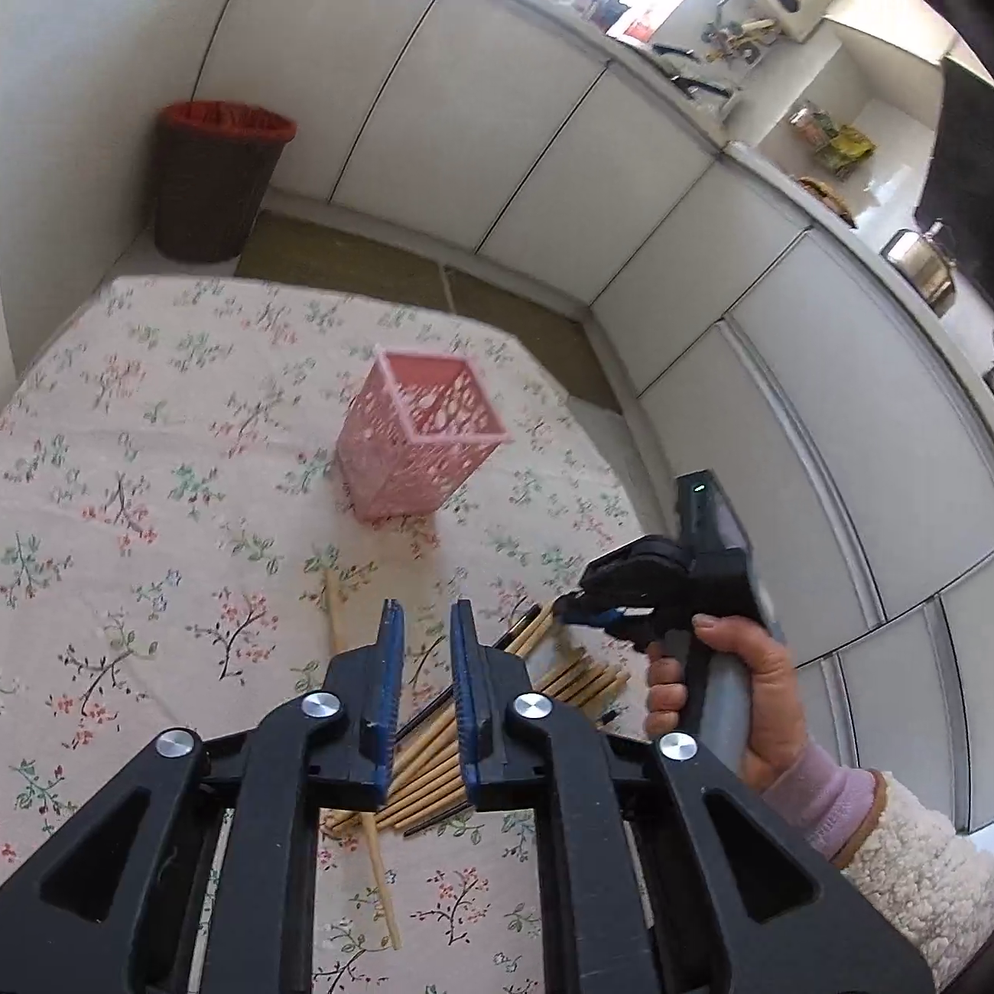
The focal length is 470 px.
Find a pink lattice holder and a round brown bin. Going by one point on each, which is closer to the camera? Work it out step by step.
Pink lattice holder: pixel (394, 429), depth ≈ 26.8 cm
Round brown bin: pixel (220, 150), depth ≈ 55.9 cm
Compare the depths: 26.8 < 55.9
Closer to the camera: pink lattice holder
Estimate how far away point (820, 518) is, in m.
0.62
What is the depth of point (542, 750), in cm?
6.8
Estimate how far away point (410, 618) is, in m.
0.31
